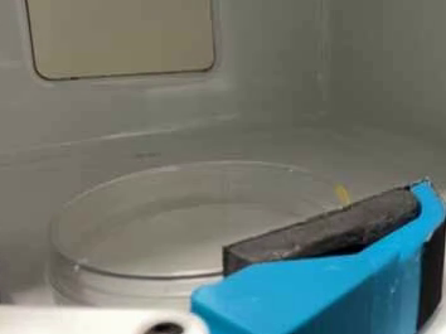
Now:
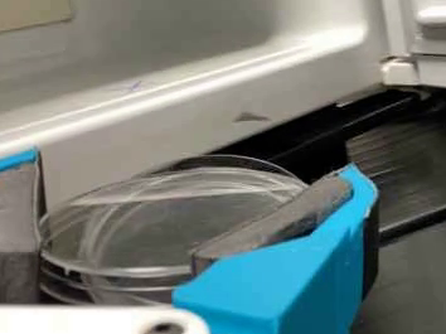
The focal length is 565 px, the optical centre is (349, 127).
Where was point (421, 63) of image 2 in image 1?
out of view
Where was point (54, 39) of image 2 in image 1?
[184, 93]
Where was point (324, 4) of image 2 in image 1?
out of view
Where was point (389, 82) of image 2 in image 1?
out of view
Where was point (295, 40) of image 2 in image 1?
out of view
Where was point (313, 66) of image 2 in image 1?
out of view
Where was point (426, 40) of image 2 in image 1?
out of view
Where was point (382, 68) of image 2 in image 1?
out of view
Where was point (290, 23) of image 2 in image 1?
out of view
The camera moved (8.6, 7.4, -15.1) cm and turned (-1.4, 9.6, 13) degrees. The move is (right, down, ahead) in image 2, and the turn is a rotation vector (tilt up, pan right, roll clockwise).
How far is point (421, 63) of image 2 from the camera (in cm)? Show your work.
In image 1: out of view, so can't triangulate
Depth ≈ 34.5 cm
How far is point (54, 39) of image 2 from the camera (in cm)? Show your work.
In image 1: (184, 93)
Lens distortion: small
With the camera's turn undone = (184, 93) rotated by (1.4, -9.6, -13) degrees = (70, 128)
Parallax in y = 128 - 39 = 89 px
Pixels from centre = 128 - 127 = 1 px
Depth = (focal length * move down - pixels from centre * move ahead) / parallax = (565 * 7.4 - 1 * (-15.1)) / 89 = (4181 - (-15.1)) / 89 = 4196.1 / 89 = 47.1 cm
